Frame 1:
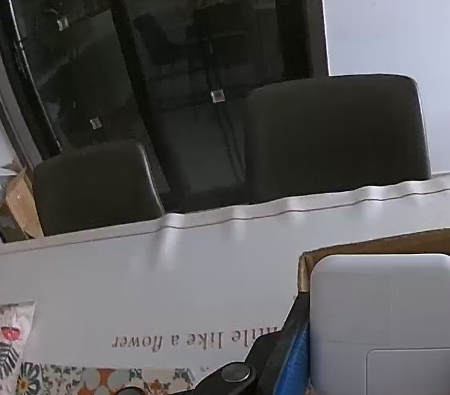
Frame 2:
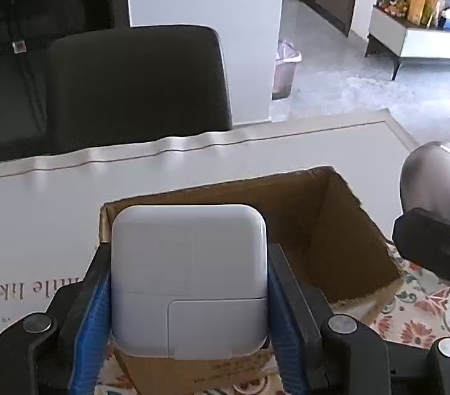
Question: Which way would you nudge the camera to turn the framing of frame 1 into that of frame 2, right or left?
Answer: right

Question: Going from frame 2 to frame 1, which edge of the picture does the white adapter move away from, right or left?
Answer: left

